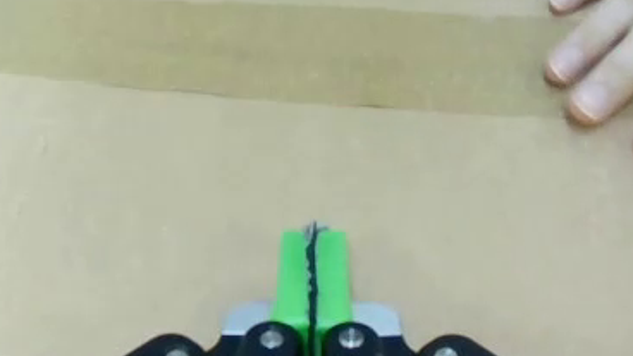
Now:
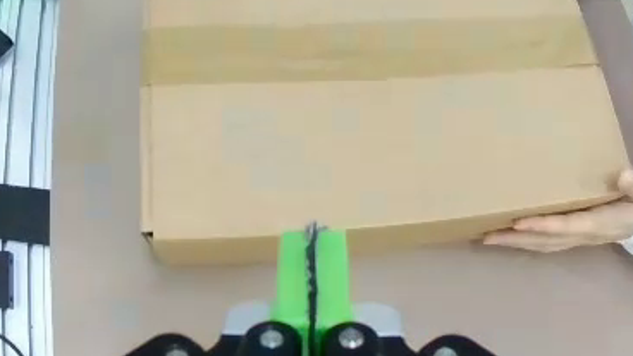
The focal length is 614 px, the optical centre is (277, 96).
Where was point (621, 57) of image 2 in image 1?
out of view
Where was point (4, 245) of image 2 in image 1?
out of view
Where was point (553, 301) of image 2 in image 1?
out of view
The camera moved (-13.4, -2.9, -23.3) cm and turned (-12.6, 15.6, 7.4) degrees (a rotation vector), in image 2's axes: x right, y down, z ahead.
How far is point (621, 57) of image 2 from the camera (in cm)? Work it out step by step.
In image 1: out of view, so can't triangulate
Depth by eye ~ 57.7 cm
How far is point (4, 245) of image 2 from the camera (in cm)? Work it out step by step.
In image 1: out of view, so can't triangulate
Depth by eye ~ 59.0 cm
